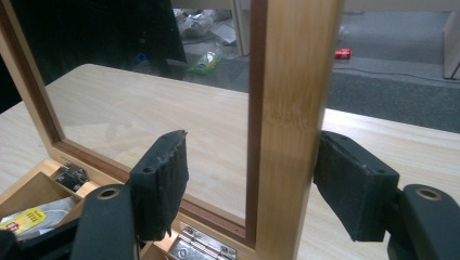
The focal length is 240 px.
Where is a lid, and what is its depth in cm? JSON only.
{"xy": [259, 197], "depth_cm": 9.7}
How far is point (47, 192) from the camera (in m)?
0.210
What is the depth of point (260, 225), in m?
0.104
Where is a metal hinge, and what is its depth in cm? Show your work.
Location: (72, 178)
Opposite edges: (67, 186), (78, 166)
Size in pixels = sqrt((78 - 67)**2 + (186 - 166)**2) = 23 px
Real size ~ 1.8 cm
Depth = focal length * real size / size in pixels = 240 * 1.8 / 23 = 18.8 cm
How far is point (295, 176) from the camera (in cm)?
7.0
